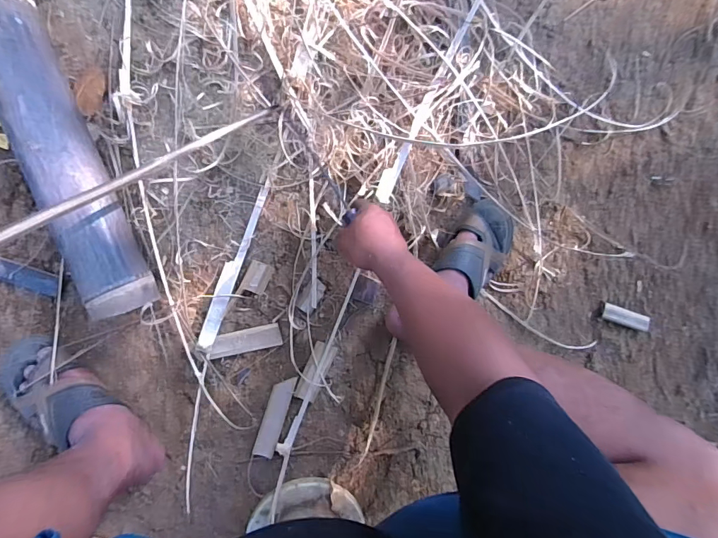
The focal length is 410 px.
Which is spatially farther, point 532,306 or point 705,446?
point 532,306

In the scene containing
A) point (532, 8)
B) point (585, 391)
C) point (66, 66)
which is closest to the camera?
point (585, 391)

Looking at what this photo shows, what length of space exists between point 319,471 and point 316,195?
0.47 metres

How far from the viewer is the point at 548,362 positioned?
46.7 cm

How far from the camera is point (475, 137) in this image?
0.67 metres

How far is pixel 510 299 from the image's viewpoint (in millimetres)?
730

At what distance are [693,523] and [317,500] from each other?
1.741ft

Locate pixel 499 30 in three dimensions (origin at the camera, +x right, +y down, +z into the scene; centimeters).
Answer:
(23.0, -39.0, 66.4)

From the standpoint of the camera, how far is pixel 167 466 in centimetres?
68.9

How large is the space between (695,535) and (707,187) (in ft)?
2.35

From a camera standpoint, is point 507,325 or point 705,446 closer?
point 705,446

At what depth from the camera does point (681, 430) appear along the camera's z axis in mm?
382

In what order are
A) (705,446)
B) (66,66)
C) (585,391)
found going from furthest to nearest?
(66,66), (585,391), (705,446)

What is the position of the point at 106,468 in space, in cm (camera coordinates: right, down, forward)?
(-31.2, 24.7, 52.1)

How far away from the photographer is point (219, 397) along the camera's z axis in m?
0.68

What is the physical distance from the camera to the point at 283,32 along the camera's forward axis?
63.2 cm

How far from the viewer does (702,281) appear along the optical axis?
2.644ft

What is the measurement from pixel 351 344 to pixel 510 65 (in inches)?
20.93

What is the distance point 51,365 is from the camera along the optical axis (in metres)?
0.61

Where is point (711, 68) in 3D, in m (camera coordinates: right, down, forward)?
(0.675, -0.383, 0.763)

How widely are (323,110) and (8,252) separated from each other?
1.688ft

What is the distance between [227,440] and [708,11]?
1.16m

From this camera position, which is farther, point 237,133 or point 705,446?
point 237,133
